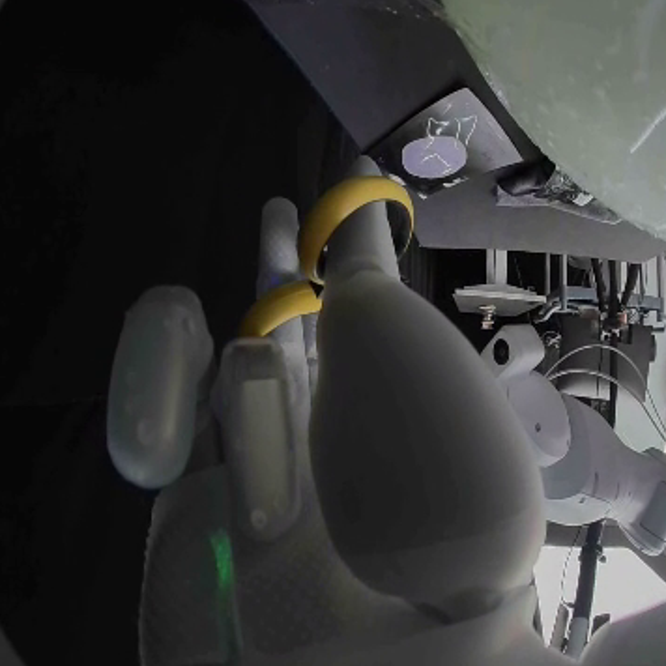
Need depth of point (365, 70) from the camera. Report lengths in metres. 0.201 m
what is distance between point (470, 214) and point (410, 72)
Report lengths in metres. 0.278 m
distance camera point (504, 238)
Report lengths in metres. 0.455 m
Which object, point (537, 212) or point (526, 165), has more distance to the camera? point (537, 212)
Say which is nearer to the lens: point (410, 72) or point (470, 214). point (410, 72)
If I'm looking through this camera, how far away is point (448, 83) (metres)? 0.184 m
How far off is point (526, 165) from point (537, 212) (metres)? 0.136 m
